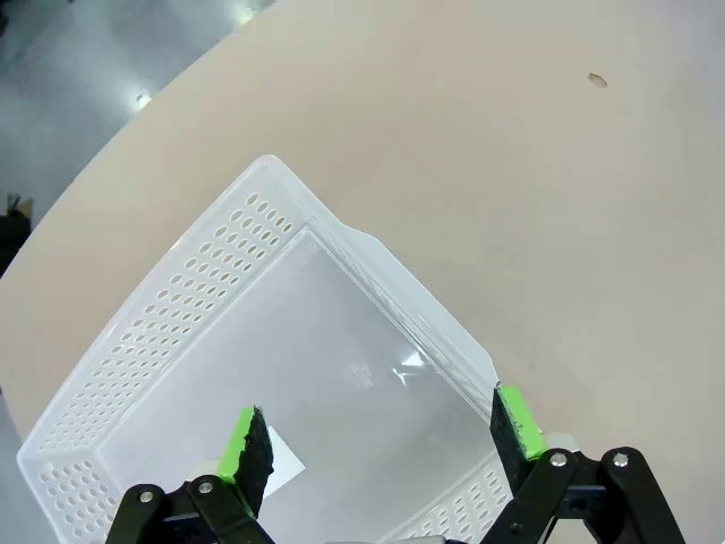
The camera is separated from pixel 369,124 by 26 centimeters.
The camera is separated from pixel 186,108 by 29 centimeters.
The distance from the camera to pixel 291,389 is 25 centimeters.
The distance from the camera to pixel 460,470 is 22 centimeters.
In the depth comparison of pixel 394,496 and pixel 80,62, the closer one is pixel 394,496.
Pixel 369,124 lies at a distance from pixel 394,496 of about 24 centimeters.
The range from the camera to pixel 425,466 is 23 centimeters.
